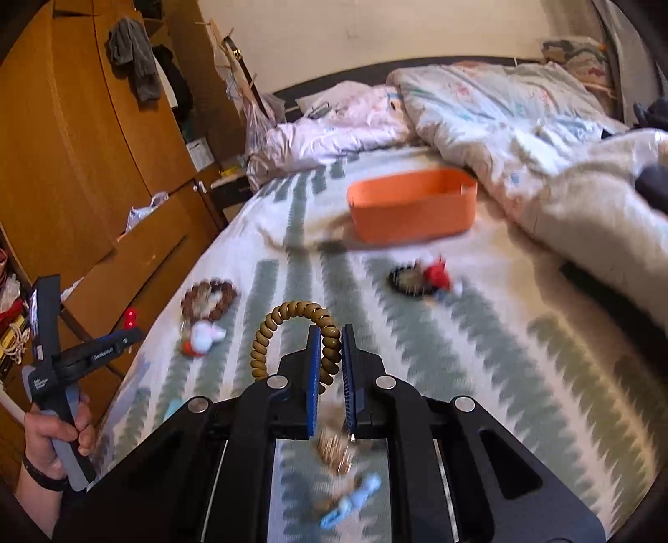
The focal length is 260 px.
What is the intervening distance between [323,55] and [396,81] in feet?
2.176

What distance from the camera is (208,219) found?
1622 millimetres

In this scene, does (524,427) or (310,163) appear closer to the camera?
(524,427)

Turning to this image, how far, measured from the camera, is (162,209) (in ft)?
3.354

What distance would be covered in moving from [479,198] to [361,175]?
1.275ft

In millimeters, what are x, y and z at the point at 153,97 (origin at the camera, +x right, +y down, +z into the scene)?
(-996, -964, 955)

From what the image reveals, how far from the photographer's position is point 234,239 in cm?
59.3

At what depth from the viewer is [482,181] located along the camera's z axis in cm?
41.1

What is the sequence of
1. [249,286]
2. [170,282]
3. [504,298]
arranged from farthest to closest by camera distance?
1. [170,282]
2. [249,286]
3. [504,298]

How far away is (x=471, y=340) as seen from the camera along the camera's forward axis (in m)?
0.203

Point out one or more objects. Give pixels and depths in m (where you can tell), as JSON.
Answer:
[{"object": "red charm", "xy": [438, 275], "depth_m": 0.260}, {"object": "orange bin", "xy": [411, 204], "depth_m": 0.322}, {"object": "tan spiral hair tie", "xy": [292, 330]}]

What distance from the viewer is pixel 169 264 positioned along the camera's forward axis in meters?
1.081

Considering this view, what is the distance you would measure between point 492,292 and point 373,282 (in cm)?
14.2

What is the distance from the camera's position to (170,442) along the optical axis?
5.0 centimetres

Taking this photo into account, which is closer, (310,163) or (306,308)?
(306,308)

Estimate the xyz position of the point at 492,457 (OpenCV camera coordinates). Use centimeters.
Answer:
(4.6, 5.4, 4.8)

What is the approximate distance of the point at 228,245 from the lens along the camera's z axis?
1.881ft

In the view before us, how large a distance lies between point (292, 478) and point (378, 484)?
7.3cm
